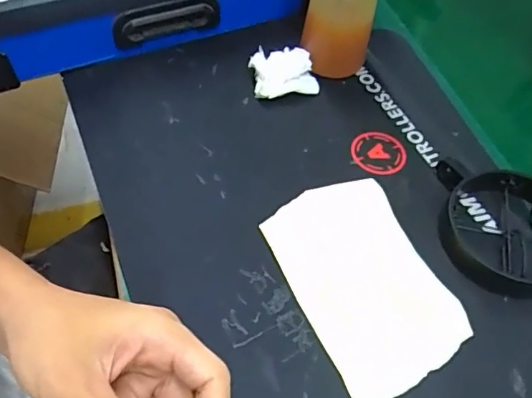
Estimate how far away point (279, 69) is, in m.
0.461
